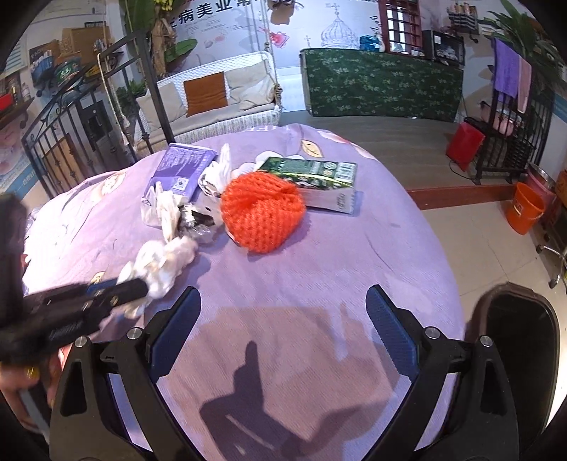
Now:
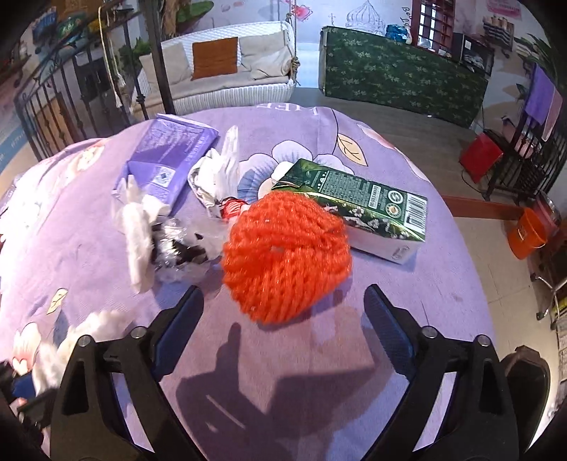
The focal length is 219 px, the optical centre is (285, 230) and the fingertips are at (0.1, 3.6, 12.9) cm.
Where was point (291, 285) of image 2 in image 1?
[262, 219]
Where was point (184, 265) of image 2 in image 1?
[199, 227]
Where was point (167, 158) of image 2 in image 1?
[181, 172]
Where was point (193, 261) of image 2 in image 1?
[205, 223]
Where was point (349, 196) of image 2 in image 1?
[298, 170]
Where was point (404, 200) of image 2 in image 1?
[336, 166]
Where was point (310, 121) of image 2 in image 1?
[282, 135]
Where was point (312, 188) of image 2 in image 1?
[275, 170]
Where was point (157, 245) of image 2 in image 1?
[182, 215]
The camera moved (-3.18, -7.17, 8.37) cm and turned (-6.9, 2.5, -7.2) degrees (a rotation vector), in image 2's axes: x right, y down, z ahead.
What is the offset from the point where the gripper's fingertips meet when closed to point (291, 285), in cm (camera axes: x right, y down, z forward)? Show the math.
Same point in image 1: (262, 219)
Lens distortion: small
Without the rotation = (262, 219) rotated by (6.9, -2.5, 7.2) degrees = (255, 189)
Shift in y = 189 - 285 = -96 px
Pixels from centre = 189 - 230 = -41 px
Depth = (focal length * move down - pixels from centre * move ahead) / shift = (219 * (-7.17) - (-41) * 8.37) / (-96) = (-1570.23 - (-343.17)) / (-96) = -1227.06 / (-96) = 12.8 cm
Right of the camera = (x - centre x) * depth / focal length = (291 - 285) * 12.8 / 219 = 0.4 cm
Down from the camera = (y - centre y) * depth / focal length = (285 - 230) * 12.8 / 219 = 3.2 cm
Offset = (right, down, depth) - fingertips = (0.4, 3.2, 12.8) - (0.1, 3.6, 12.9) = (0.3, -0.4, -0.1) cm
Would closing now pinch that exact spot? yes
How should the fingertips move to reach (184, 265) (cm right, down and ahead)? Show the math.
Same point in image 1: (199, 227)
Lens distortion: small
Without the rotation = (199, 227) rotated by (6.9, -2.5, 7.2) degrees = (189, 188)
Shift in y = 188 - 265 = -77 px
Pixels from centre = 188 - 230 = -42 px
Depth = (focal length * move down - pixels from centre * move ahead) / shift = (219 * (-7.17) - (-42) * 8.37) / (-77) = (-1570.23 - (-351.54)) / (-77) = -1218.69 / (-77) = 15.8 cm
Right of the camera: about -7.9 cm
Down from the camera: about 2.8 cm
Offset = (right, down, depth) - fingertips = (-7.9, 2.8, 15.8) - (0.1, 3.6, 12.9) = (-8.0, -0.8, 2.9) cm
Would closing now pinch that exact spot? no
